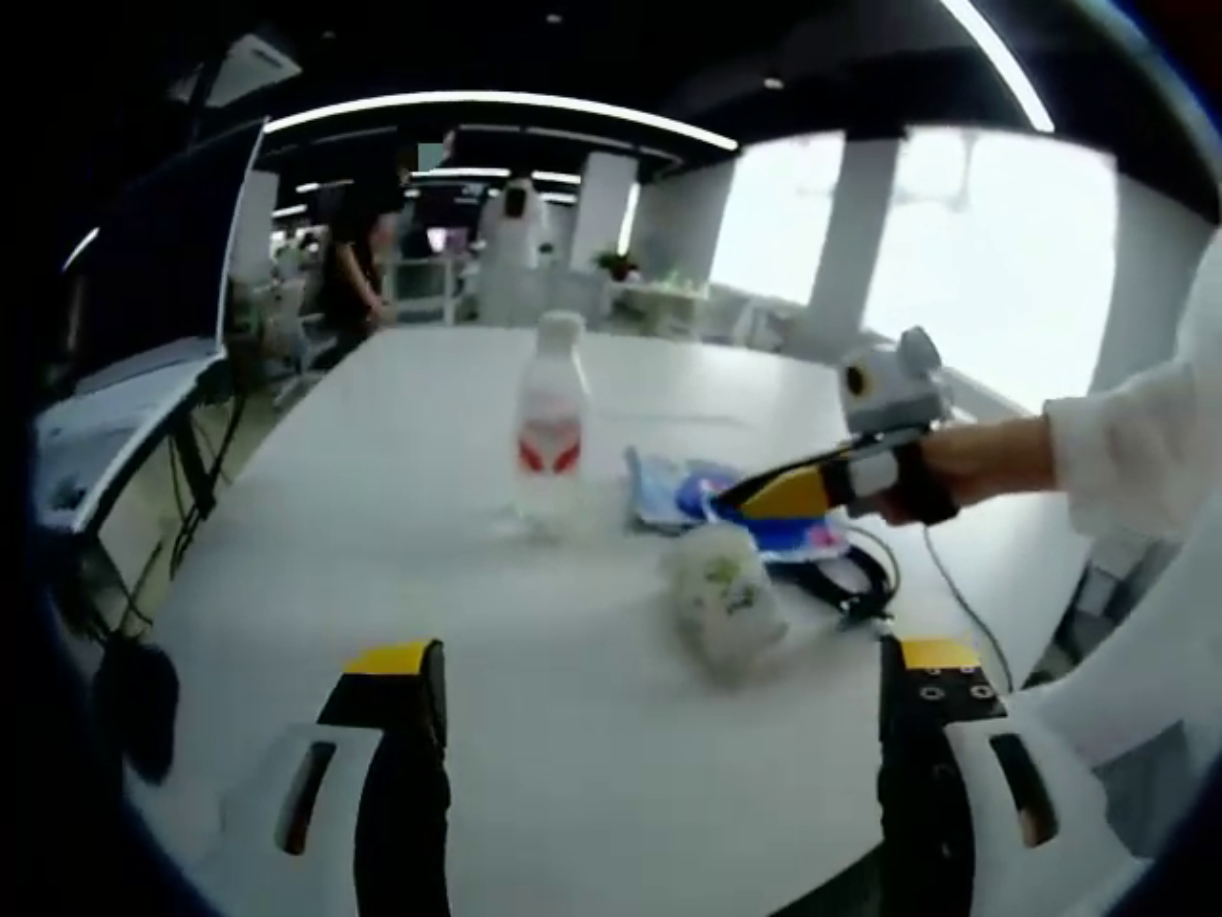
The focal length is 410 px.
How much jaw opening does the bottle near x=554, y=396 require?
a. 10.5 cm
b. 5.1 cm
b. 5.1 cm

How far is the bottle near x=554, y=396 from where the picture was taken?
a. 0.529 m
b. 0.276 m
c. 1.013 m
b. 0.276 m

